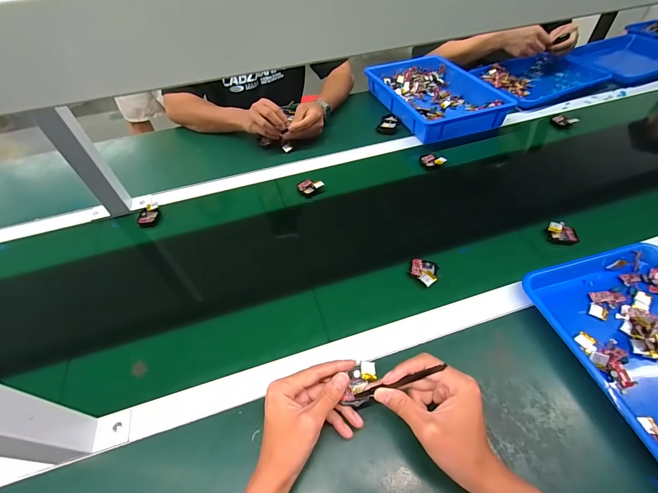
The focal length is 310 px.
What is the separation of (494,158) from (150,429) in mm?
1435

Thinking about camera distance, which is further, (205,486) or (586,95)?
(586,95)

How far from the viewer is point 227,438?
0.368 metres

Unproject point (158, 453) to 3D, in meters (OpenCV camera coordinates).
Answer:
(-0.198, 0.241, 0.359)

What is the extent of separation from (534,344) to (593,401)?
0.080 m

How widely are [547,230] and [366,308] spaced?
14.16 inches

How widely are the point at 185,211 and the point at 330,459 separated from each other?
0.525 metres

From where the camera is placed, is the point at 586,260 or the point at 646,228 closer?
the point at 586,260

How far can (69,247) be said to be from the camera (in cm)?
62.5

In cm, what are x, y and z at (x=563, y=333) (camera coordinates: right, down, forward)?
(30.5, 11.3, 40.3)

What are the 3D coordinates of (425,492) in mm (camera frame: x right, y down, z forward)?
(103, 263, 329)

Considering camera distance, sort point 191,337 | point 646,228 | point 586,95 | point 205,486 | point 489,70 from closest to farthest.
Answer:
point 205,486 → point 191,337 → point 646,228 → point 586,95 → point 489,70

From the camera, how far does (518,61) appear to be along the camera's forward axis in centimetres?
94.1

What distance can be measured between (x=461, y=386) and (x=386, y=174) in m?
0.476

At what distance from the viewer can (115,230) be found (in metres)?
0.626

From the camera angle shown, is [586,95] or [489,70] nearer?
[586,95]

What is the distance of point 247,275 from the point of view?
0.771 metres

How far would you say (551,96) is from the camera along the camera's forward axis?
2.756 ft

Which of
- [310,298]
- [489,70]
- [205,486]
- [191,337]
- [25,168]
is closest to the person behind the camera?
[205,486]

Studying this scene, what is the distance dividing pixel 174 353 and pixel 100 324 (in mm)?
364

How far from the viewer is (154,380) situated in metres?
0.422

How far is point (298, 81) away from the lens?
3.219 ft

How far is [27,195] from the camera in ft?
2.559
